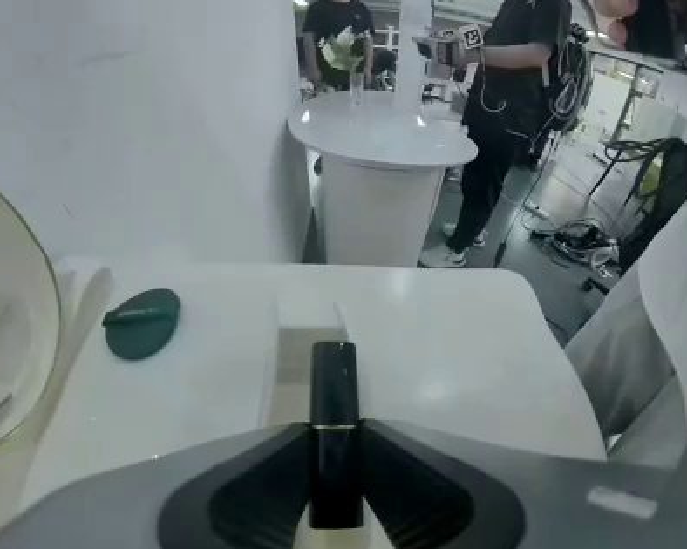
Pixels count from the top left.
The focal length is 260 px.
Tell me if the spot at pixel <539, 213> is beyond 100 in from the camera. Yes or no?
no
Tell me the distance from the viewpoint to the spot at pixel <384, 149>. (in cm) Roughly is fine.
About 67 cm.
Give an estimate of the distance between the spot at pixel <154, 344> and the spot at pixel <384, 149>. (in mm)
I get 697 mm.
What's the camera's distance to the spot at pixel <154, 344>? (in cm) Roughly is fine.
13 cm, roughly.
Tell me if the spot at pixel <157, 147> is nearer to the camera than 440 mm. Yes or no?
yes
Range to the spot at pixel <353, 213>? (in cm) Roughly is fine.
81 cm, roughly.
